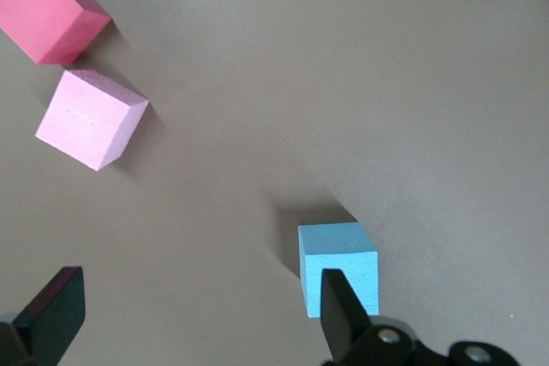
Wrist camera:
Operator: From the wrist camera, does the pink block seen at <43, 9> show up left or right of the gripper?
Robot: Left for the pink block seen at <43, 9>.
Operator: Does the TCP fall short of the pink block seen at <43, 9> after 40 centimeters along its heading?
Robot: no
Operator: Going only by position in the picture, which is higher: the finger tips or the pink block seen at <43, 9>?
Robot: The pink block seen at <43, 9> is higher in the picture.
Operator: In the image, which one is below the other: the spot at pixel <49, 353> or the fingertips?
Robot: The spot at pixel <49, 353> appears below the fingertips in the image.
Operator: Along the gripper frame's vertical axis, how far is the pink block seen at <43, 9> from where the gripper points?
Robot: You'd move 15.0 centimeters up.
